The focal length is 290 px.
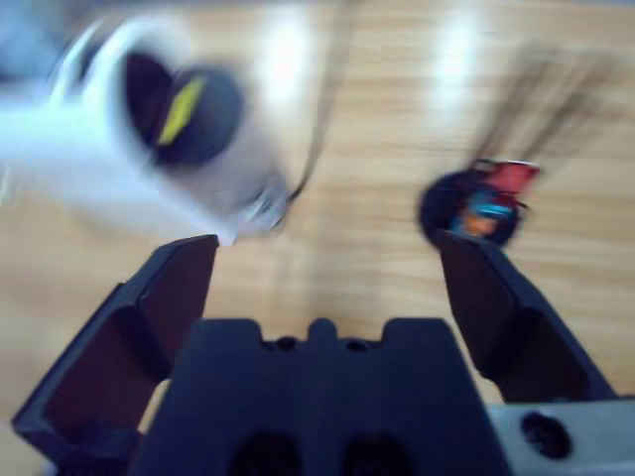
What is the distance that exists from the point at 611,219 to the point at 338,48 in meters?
0.424

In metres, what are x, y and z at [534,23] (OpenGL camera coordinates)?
(0.298, 0.325, -0.406)

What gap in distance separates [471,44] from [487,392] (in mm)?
450

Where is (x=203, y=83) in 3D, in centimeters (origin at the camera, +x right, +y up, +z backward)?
(-10.0, 13.8, -24.2)

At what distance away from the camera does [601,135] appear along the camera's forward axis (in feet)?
1.136

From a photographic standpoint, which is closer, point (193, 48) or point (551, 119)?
point (551, 119)

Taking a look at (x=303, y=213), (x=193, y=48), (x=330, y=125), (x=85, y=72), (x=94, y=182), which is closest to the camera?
(x=85, y=72)

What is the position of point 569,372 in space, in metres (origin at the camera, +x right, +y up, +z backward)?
(0.052, -0.026, -0.061)

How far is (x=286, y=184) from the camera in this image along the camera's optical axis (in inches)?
15.26

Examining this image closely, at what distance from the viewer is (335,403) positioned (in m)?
0.046

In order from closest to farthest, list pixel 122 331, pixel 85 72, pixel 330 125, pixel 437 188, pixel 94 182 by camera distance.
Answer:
1. pixel 122 331
2. pixel 85 72
3. pixel 94 182
4. pixel 437 188
5. pixel 330 125

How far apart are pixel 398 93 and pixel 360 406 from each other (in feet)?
1.466

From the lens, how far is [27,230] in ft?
1.489

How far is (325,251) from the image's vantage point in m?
0.363

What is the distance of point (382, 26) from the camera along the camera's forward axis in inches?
17.55

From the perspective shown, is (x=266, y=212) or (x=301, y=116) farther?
(x=301, y=116)

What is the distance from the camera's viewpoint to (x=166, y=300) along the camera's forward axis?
8.5cm

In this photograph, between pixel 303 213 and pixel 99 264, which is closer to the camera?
pixel 303 213

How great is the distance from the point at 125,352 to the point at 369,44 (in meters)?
0.511

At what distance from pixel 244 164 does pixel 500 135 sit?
31.9 centimetres

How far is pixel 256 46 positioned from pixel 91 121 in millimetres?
367

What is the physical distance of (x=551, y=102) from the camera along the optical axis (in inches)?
14.51

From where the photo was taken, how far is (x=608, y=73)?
0.367 meters
